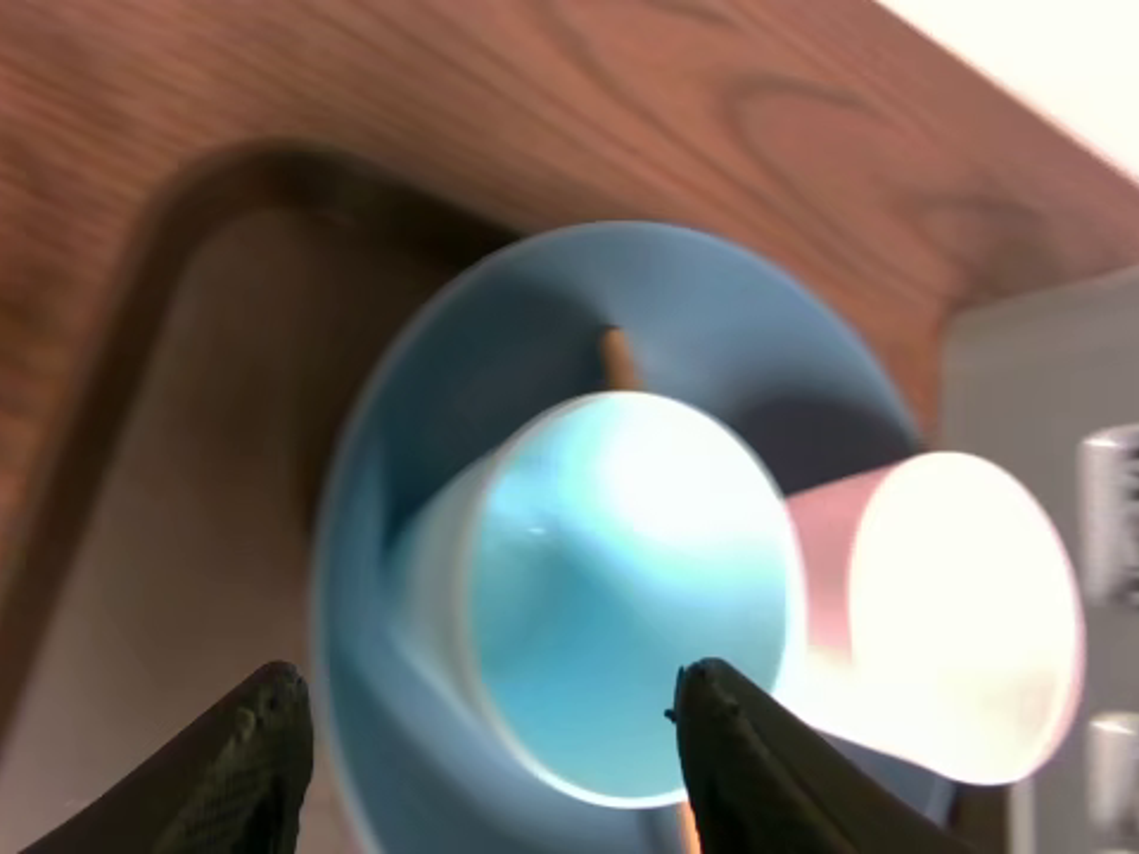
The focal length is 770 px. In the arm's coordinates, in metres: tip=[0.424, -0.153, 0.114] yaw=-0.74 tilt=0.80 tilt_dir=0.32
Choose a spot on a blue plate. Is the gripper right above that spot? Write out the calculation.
Blue plate: pixel (748, 352)
Where the gripper would land: (323, 658)
Offset right in the image ≈ 0.137 m
Offset up in the image ≈ 0.091 m
Image right, in the arm's axes = (cos(yaw), sin(yaw)) = (cos(-0.74), sin(-0.74)) = (0.738, -0.674)
Image up, in the arm's axes = (-sin(yaw), cos(yaw)) = (0.674, 0.738)
Move = offset right × image right + offset up × image up = 0.137 × (0.738, -0.674) + 0.091 × (0.674, 0.738) = (0.162, -0.025) m
Goal = tip + move = (0.424, -0.153) + (0.162, -0.025) = (0.586, -0.178) m
Length of the move = √(0.162² + (-0.025)²) = 0.164 m
Lined up (within 0.02 m)? 0.164 ≥ 0.02, so no
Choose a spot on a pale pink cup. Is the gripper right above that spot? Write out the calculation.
Pale pink cup: pixel (938, 677)
Where the gripper would land: (323, 658)
Offset right in the image ≈ 0.137 m
Offset up in the image ≈ -0.005 m
Image right, in the arm's axes = (cos(yaw), sin(yaw)) = (cos(-0.74), sin(-0.74)) = (0.738, -0.674)
Image up, in the arm's axes = (-sin(yaw), cos(yaw)) = (0.674, 0.738)
Move = offset right × image right + offset up × image up = 0.137 × (0.738, -0.674) + (-0.005) × (0.674, 0.738) = (0.098, -0.096) m
Goal = tip + move = (0.424, -0.153) + (0.098, -0.096) = (0.522, -0.249) m
Length of the move = √(0.098² + (-0.096)²) = 0.137 m
Lined up (within 0.02 m)? 0.137 ≥ 0.02, so no
